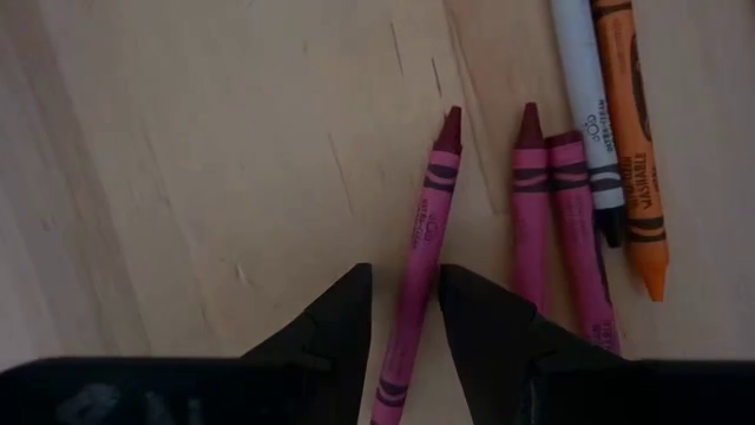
Q: Would nudging the camera rightward bring the pink crayon at pixel [531, 202] closer to the middle of the view?
A) no B) yes
A: B
Q: Suppose two grippers wait at opposite side edges of the image. Which one, left or right, has the longer reach to the magenta crayon at pixel [570, 176]?
A) left B) right
A: A
Q: Which side edge, right or left, could the magenta crayon at pixel [570, 176] reach only after the longer sideways trip?
A) right B) left
A: B
Q: Turning the image 90 degrees counterclockwise, in which half would the pink crayon at pixel [531, 202] land, bottom or top?
A) bottom B) top
A: B
